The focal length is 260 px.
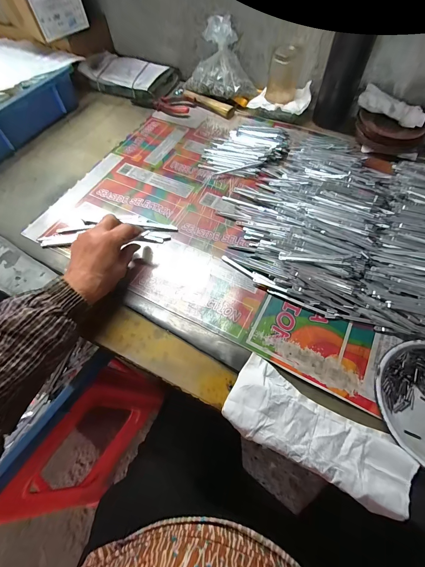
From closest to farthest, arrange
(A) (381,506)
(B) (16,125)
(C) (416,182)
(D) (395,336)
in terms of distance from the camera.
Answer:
(A) (381,506) → (D) (395,336) → (C) (416,182) → (B) (16,125)

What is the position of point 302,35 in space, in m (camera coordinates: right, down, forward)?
(0.168, -0.463, 0.489)

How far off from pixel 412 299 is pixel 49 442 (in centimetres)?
59.6

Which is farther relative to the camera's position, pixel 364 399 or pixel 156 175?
pixel 156 175

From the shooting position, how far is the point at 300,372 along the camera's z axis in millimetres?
304

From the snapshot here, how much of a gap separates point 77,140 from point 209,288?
17.93 inches

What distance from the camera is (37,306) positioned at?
278mm

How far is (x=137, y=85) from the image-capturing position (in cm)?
58.6

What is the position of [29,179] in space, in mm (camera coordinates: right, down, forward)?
(-345, -195, 493)

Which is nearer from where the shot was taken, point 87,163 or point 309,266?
point 309,266

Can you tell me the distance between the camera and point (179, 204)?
17.55 inches

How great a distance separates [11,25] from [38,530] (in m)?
1.30

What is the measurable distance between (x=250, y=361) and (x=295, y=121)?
0.50 m

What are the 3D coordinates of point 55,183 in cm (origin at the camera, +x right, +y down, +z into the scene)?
(-29.4, -18.8, 49.1)

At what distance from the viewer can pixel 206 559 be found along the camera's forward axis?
260mm

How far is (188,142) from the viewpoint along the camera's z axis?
0.53 metres

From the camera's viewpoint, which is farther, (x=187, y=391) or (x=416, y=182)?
(x=416, y=182)

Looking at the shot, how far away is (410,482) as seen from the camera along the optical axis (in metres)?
0.24

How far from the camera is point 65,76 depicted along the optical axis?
21.49 inches

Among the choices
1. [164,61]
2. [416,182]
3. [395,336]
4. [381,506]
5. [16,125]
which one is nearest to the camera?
[381,506]

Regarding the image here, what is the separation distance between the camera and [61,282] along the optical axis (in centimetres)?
30.1

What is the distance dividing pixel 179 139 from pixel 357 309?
0.46m

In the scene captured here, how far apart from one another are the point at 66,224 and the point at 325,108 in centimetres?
53.1
